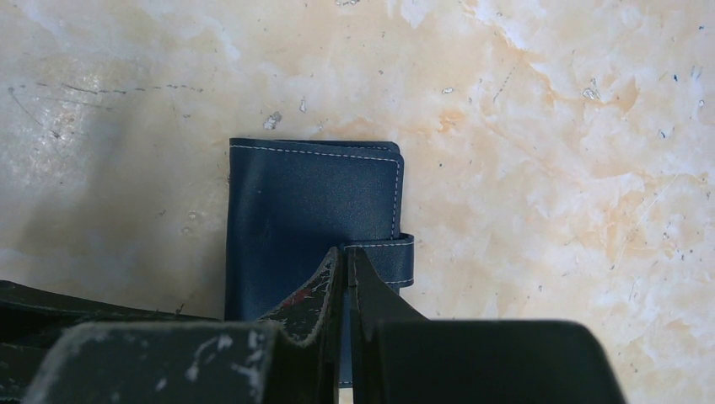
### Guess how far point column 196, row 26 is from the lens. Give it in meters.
About 0.150 m

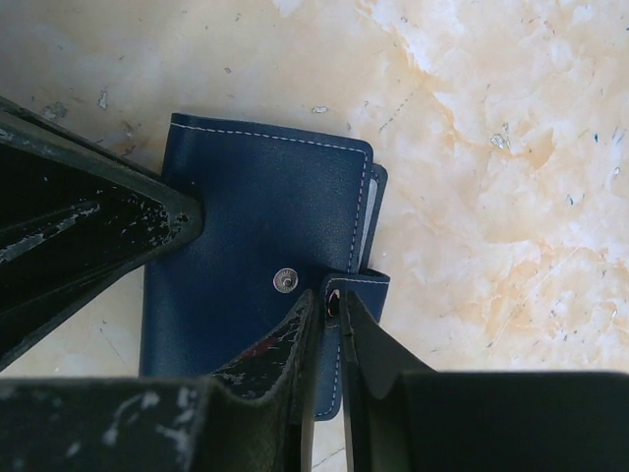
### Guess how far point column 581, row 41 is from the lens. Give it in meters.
About 0.193 m

